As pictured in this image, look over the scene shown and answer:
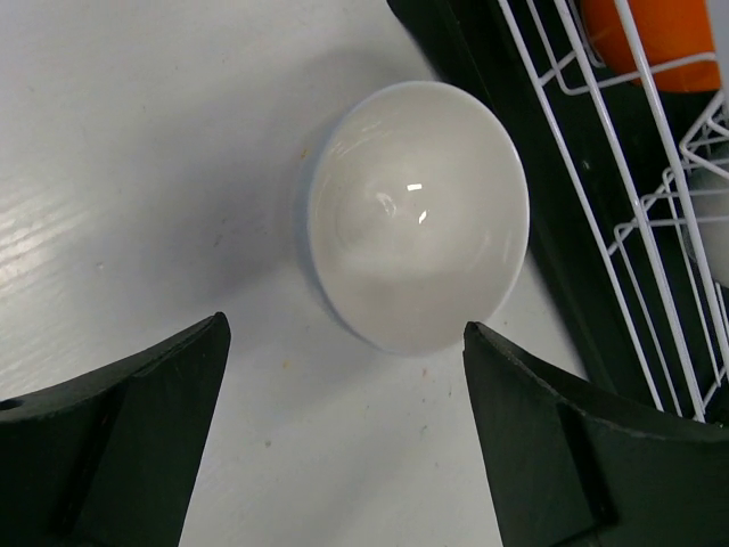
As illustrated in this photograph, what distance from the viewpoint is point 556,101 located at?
0.240m

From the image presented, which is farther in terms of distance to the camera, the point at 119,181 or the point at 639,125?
the point at 639,125

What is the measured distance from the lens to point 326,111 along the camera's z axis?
22.8 cm

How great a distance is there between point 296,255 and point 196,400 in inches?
4.65

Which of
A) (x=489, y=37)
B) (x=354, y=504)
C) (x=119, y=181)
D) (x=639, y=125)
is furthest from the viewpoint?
(x=639, y=125)

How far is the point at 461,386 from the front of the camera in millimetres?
297

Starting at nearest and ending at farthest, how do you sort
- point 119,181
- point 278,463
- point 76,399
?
1. point 76,399
2. point 119,181
3. point 278,463

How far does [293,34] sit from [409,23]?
0.066 meters

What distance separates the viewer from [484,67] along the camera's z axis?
0.217 meters

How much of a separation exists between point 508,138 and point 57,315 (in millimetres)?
211

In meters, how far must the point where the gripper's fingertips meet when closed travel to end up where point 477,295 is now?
0.098

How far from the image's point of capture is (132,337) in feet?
0.648

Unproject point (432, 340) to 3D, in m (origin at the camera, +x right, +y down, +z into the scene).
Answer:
(0.032, 0.029, 0.206)

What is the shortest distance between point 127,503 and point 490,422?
3.40 inches

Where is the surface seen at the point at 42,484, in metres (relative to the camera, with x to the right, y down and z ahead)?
(-0.047, 0.030, 0.064)

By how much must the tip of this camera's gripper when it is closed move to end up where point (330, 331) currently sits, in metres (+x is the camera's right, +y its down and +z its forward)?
(-0.012, 0.012, 0.095)

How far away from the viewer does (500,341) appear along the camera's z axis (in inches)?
4.83

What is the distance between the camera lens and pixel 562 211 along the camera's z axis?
0.823 ft

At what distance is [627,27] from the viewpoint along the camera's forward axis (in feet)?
0.538

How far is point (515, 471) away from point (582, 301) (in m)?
0.209

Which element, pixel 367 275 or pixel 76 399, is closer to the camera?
pixel 76 399

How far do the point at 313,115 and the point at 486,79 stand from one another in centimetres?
8.8

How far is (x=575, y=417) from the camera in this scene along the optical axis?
73 mm

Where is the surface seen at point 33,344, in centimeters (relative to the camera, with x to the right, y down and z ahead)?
(-13.5, 2.8, 18.0)

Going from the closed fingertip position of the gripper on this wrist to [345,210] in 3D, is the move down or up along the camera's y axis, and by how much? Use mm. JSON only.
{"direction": "up", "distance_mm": 53}

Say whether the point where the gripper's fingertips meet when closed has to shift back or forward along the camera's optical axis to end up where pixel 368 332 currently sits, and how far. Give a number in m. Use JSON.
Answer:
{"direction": "forward", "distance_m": 0.037}

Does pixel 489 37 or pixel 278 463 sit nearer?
pixel 489 37
